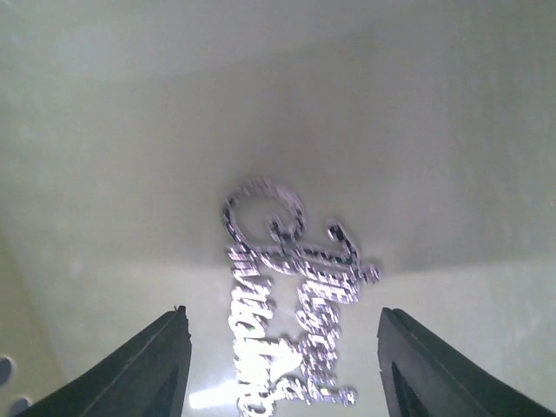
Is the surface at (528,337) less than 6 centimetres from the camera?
No.
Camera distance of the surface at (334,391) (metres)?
0.126
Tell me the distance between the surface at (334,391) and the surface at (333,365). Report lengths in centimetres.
1.1
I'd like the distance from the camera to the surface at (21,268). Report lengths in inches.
4.7
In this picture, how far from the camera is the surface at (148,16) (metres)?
0.105
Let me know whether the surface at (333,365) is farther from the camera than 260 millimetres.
No.
